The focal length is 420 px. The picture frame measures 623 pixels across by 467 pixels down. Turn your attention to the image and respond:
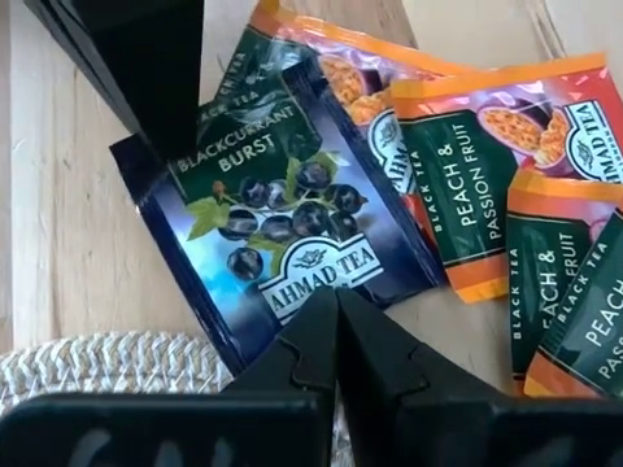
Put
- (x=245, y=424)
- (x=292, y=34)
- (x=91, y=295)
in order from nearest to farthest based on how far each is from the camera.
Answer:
1. (x=245, y=424)
2. (x=91, y=295)
3. (x=292, y=34)

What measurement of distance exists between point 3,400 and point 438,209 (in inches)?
4.51

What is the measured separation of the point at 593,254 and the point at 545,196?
0.019 metres

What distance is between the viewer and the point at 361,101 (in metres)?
0.122

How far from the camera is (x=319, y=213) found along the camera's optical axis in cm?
11.0

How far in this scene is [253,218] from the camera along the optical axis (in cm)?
10.8

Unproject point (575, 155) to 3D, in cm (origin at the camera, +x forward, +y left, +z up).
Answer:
(12.0, -7.5, 2.2)

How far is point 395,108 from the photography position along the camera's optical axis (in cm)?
11.9

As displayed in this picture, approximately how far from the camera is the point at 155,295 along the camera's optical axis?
0.106 metres

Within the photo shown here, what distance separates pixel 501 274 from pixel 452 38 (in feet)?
0.259

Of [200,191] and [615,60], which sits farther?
[615,60]

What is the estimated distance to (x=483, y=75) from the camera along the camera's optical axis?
0.126 m

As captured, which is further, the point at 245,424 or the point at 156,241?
the point at 156,241

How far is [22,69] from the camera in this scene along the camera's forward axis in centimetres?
12.4

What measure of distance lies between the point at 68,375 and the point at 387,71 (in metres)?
0.118

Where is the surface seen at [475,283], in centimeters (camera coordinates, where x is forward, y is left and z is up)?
(10.9, -4.2, -1.3)

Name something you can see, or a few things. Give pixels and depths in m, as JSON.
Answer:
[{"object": "dark blue-black tea sachet", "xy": [273, 234], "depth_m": 0.107}]

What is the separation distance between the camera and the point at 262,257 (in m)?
0.105
